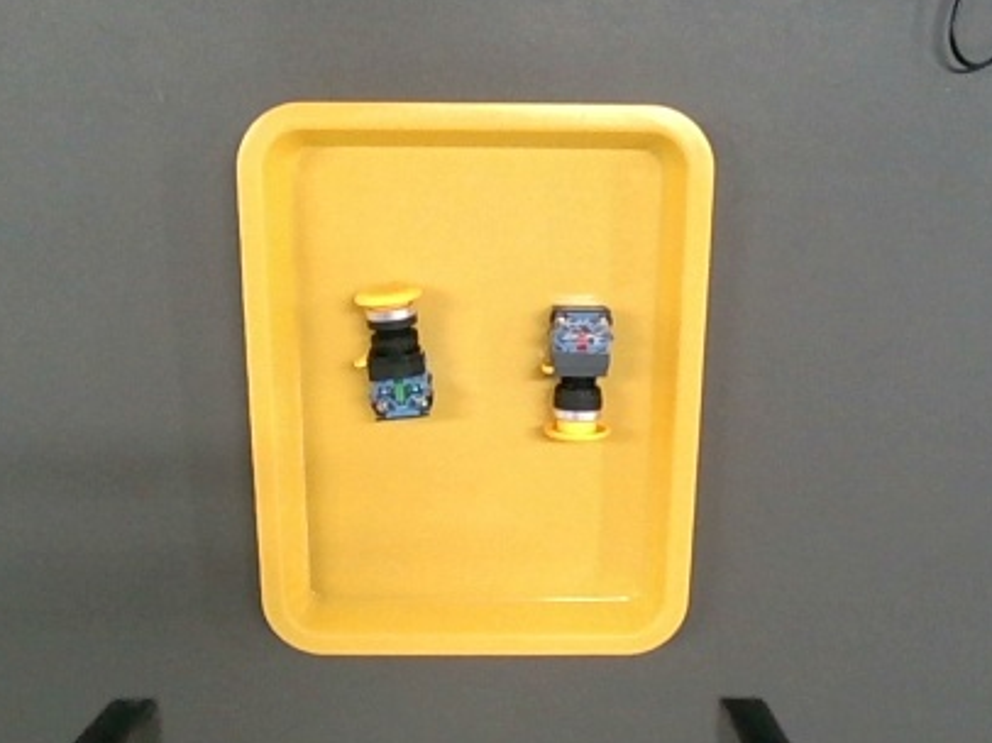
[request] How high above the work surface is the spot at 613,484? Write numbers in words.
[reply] zero millimetres
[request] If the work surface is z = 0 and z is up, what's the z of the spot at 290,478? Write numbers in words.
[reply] seventeen millimetres
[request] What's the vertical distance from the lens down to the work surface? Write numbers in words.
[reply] five hundred sixty-five millimetres
